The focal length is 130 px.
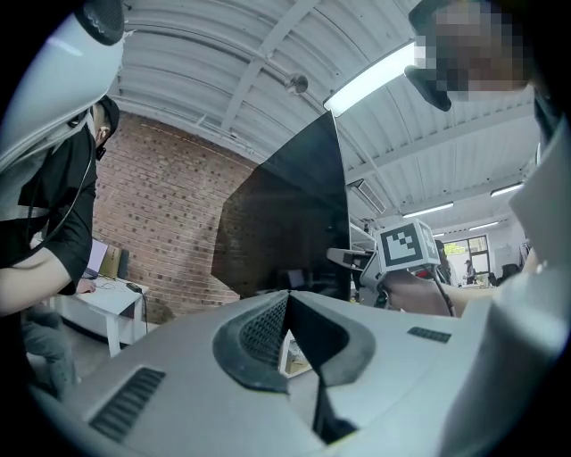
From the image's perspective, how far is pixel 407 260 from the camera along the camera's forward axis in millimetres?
134

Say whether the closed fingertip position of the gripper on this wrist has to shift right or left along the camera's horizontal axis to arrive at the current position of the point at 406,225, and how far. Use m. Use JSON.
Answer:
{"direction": "right", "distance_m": 0.156}

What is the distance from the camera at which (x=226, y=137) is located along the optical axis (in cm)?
146.5

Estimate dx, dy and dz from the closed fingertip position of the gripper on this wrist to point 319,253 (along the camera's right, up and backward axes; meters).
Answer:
(0.064, -0.002, -0.164)

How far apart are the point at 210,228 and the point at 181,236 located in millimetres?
301

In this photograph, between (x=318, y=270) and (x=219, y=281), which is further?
(x=219, y=281)

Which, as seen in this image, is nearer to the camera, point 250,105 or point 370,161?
point 250,105

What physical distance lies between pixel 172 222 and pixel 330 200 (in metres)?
1.460

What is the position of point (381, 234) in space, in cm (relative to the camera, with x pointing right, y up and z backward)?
(14.1, -1.1, -17.4)

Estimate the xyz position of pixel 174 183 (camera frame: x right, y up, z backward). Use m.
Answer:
(-1.170, 0.457, -1.150)

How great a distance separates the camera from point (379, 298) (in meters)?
0.169

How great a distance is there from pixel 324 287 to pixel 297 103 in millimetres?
1833

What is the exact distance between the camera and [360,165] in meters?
1.941

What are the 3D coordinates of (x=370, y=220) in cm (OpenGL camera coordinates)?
(217.4, 16.8, -309.2)

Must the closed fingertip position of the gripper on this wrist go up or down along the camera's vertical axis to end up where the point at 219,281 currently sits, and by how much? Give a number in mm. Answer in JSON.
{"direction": "down", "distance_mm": 521}

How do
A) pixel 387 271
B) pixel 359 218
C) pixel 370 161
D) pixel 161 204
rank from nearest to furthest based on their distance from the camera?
pixel 387 271 < pixel 161 204 < pixel 370 161 < pixel 359 218

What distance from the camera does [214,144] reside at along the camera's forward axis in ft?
4.837

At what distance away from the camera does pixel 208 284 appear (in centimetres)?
119.5

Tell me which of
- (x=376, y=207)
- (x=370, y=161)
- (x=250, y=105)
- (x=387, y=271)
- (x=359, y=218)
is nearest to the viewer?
(x=387, y=271)

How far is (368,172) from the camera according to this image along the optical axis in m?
1.837

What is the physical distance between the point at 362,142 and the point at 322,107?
0.750 metres

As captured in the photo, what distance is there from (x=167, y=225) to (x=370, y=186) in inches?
127.10

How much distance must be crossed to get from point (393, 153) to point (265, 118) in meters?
1.862

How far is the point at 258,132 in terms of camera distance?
1.676m

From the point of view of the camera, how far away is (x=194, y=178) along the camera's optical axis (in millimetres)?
1289

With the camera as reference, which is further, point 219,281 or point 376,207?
point 376,207

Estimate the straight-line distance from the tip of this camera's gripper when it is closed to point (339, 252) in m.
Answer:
0.165
